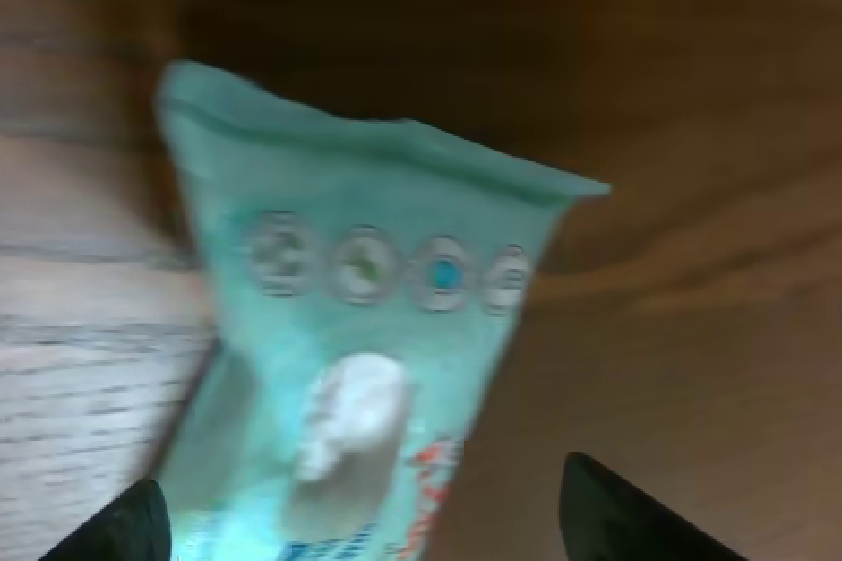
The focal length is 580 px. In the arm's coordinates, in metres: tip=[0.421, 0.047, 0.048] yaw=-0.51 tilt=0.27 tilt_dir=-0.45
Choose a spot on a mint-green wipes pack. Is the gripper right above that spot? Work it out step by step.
Mint-green wipes pack: at (350, 377)
Spot straight below the gripper: (318, 448)
Gap right in the image ≈ 0.005 m
Gap up in the image ≈ 0.015 m
Image right, in the arm's axes = (cos(yaw), sin(yaw)) = (cos(-0.51), sin(-0.51)) = (0.873, -0.488)
Image up, in the arm's axes = (-sin(yaw), cos(yaw)) = (0.488, 0.873)
Move = gap right × image right + gap up × image up = 0.005 × (0.873, -0.488) + 0.015 × (0.488, 0.873) = (0.012, 0.011) m
Goal = tip + move = (0.421, 0.047) + (0.012, 0.011) = (0.433, 0.058) m
Distance to move = √(0.012² + 0.011²) = 0.016 m
Lined up (within 0.02 m)? 0.016 < 0.02, so yes
